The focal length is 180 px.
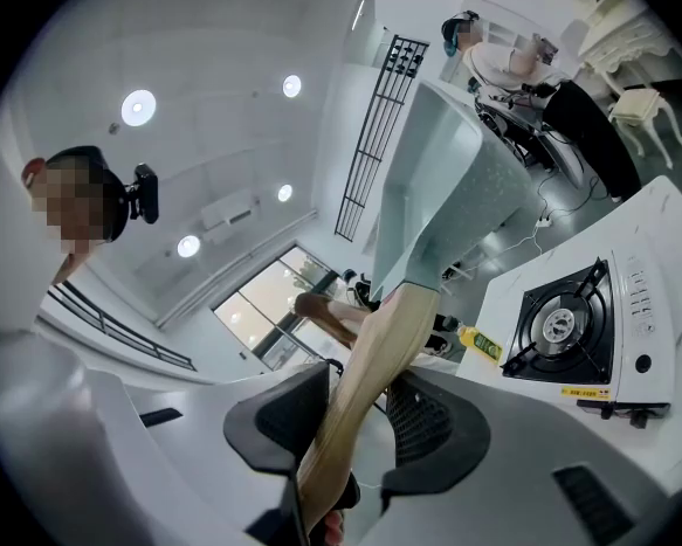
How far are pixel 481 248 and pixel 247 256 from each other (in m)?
5.644

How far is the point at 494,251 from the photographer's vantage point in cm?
204.4

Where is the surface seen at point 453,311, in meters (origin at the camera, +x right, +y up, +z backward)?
(1.705, -0.587, -2.353)

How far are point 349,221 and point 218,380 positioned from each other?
562.9 centimetres

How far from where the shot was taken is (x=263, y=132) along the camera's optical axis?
3435 millimetres

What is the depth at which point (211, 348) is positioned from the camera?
345.8 centimetres

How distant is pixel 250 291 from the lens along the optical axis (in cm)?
475.8

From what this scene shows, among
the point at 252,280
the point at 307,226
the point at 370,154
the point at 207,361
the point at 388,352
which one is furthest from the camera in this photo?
the point at 307,226

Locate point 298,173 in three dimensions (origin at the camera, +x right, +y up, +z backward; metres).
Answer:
(-1.306, 3.010, -4.950)

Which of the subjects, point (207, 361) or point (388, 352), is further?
point (207, 361)

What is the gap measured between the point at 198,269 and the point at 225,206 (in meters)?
1.764

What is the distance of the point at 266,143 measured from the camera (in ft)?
11.974

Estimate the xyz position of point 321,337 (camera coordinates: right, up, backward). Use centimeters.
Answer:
(-53.2, -167.4, -444.1)

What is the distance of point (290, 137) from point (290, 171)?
0.956 metres

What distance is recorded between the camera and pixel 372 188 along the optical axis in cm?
453.6

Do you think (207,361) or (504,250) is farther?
(207,361)

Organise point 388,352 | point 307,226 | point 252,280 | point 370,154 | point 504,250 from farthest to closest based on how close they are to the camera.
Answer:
point 307,226 → point 252,280 → point 370,154 → point 504,250 → point 388,352

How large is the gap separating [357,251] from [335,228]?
116.1 cm

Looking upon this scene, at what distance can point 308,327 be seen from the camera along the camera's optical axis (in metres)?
4.518

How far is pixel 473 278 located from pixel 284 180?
5.219m

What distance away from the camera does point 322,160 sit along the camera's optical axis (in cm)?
485.5

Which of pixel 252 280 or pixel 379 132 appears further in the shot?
pixel 252 280

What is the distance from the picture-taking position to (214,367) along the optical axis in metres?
3.244
